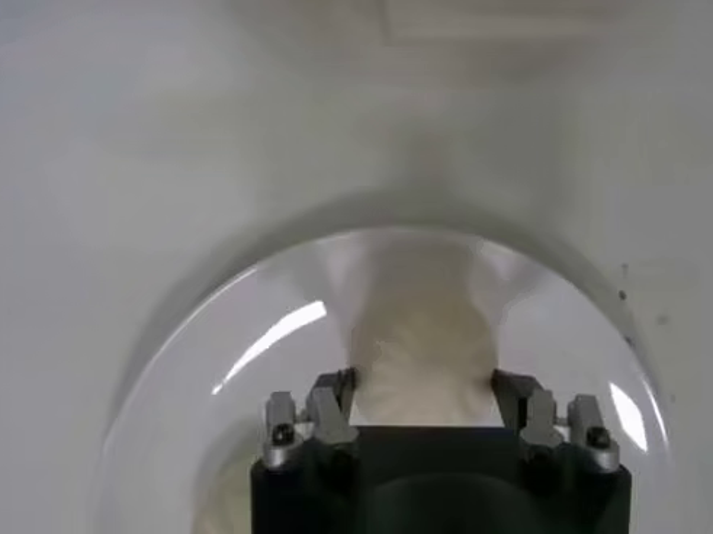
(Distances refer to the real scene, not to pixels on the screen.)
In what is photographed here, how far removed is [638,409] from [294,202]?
240 millimetres

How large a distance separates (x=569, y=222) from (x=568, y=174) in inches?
1.17

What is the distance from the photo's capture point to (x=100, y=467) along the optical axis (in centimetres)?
25.4

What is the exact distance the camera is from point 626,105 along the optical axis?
28.4cm

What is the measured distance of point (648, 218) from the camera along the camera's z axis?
28.3 centimetres

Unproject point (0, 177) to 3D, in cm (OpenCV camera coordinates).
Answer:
(-18.9, -4.8, 27.2)

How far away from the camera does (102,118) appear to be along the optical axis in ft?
0.897

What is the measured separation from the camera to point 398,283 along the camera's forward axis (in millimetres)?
268

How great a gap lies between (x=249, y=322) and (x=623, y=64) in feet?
0.907

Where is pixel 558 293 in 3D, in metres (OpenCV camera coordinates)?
(0.119, 0.016, 0.270)

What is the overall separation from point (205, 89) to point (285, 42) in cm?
5.2

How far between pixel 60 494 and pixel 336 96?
0.872ft

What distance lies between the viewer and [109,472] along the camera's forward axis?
25.6 cm

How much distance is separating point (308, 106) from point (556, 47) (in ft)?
0.516

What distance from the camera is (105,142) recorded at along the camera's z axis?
0.897ft

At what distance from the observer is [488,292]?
0.271 m

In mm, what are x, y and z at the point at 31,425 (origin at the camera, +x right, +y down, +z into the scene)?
(-173, 85, 270)

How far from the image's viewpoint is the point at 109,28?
10.80 inches
